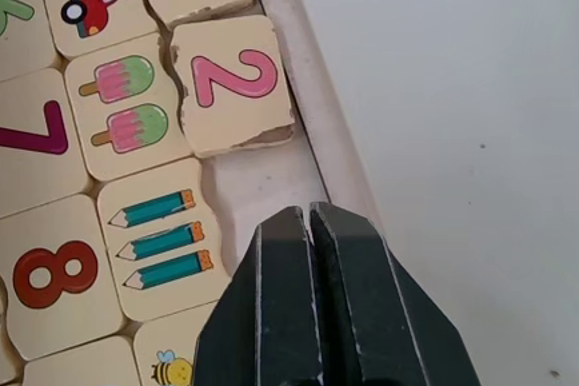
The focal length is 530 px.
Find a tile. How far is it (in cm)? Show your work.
Position in the image: (126, 102)
Opposite edges: (77, 123), (178, 93)
Span in pixels = √((178 - 77)² + (123 - 93)²) = 105 px
Actual span ≈ 2.7 cm
Distance = focal length · actual span / span in pixels = 530 · 2.7 / 105 = 13.6 cm
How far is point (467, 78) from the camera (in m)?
0.138
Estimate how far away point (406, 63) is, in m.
0.140
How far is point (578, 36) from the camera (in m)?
0.139
